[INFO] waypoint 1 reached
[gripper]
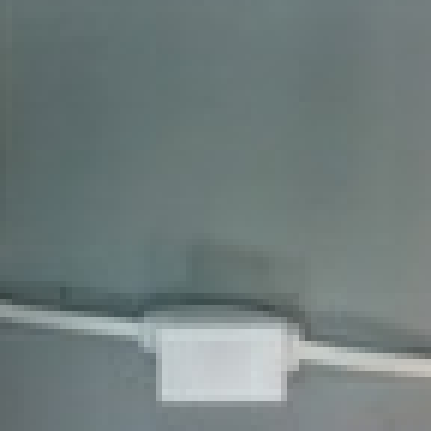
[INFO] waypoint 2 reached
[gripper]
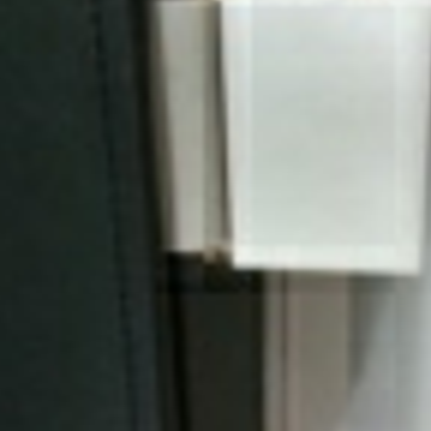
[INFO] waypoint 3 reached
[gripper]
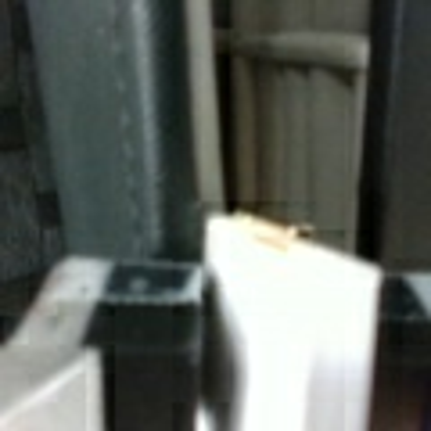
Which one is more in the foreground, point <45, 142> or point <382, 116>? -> Point <382, 116>.
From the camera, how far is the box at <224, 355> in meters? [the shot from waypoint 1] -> About 0.308 metres.
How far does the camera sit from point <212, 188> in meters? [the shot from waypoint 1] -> About 0.316 metres.
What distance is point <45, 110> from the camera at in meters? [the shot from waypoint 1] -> About 0.317 metres.
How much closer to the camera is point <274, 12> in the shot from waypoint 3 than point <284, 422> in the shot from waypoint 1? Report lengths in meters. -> 0.223 metres.
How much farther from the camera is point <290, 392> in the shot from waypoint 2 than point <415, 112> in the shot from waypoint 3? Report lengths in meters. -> 0.160 metres.
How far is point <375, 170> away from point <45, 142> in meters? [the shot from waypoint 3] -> About 0.325 metres.
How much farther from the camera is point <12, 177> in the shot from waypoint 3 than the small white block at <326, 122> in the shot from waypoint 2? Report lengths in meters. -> 0.218 metres.
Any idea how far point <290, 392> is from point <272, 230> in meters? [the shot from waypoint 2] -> About 0.092 metres.
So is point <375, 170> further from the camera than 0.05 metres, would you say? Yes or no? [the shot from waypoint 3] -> Yes.
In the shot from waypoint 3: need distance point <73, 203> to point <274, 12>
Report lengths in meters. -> About 0.099 metres.
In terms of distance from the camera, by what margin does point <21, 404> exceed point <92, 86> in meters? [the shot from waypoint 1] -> About 0.049 metres.
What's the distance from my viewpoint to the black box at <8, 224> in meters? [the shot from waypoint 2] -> About 0.156 metres.
